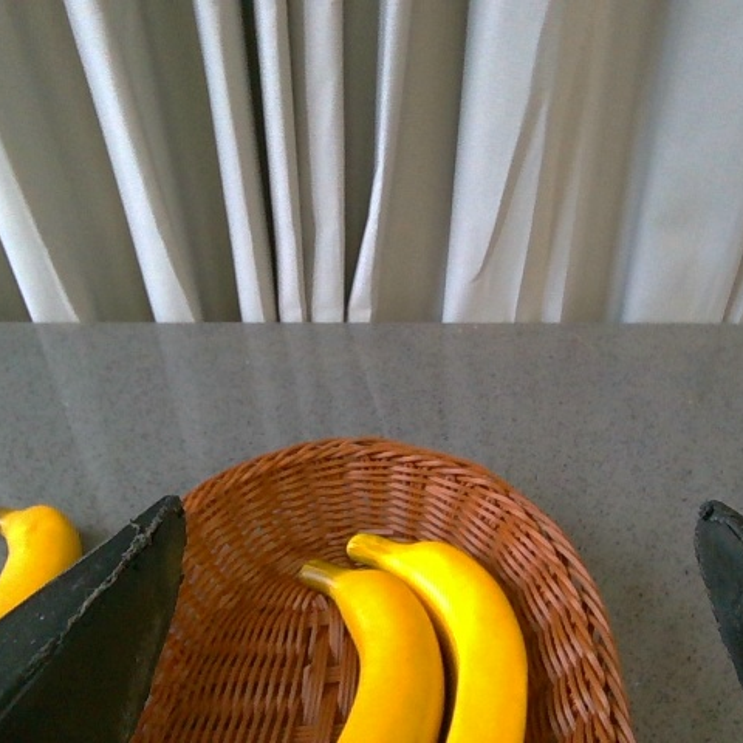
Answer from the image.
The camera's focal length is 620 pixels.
In the image, the sideways direction toward the wicker basket located at 257,661 for the gripper is left.
Moving the banana located at 398,705 over to the wicker basket located at 257,661 requires a horizontal shift in the frame to the left.
Gripper direction (vertical, image) to get closer to the banana located at 398,705: down.
